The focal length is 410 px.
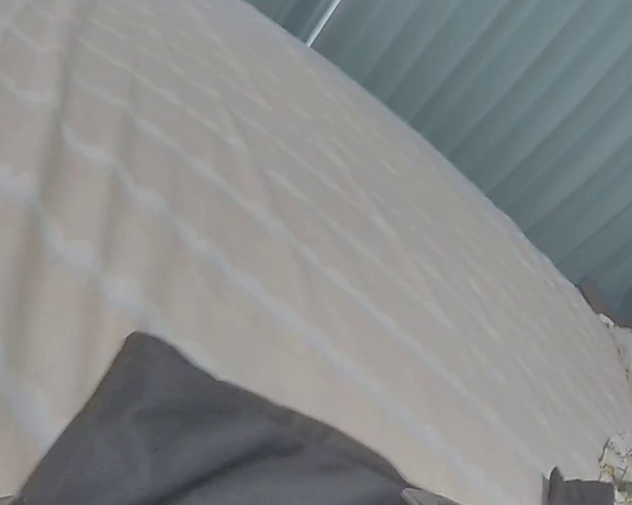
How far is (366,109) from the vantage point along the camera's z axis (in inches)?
36.27

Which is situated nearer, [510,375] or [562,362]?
[510,375]

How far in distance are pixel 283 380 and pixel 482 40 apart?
1.483 meters

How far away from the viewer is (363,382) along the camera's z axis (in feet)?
0.885

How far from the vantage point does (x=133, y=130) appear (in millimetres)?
293

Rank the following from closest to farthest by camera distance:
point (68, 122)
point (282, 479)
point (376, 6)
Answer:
1. point (282, 479)
2. point (68, 122)
3. point (376, 6)

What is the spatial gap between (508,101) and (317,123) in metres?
1.102

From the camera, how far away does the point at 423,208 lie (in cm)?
63.9

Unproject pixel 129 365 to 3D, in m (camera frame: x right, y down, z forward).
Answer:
(-0.076, 0.047, 0.150)

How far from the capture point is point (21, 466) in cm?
10.5

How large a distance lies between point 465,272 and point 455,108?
1.068 m

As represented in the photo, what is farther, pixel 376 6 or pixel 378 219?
pixel 376 6

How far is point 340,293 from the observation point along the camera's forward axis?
0.322m

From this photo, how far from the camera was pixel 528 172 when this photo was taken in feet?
4.878

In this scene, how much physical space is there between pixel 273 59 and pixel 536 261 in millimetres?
838

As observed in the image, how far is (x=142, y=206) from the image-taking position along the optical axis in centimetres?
24.1

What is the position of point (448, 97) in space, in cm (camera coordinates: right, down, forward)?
(48.2, -54.8, 142.9)

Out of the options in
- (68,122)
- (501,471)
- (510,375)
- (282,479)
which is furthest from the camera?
(510,375)

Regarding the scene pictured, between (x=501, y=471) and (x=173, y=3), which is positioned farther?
(x=173, y=3)

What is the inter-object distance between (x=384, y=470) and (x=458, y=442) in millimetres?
117

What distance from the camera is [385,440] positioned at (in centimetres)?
24.6

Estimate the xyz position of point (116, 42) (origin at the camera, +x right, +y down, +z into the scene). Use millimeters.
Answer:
(-210, -245, 397)

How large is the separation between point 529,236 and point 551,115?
1.535 feet
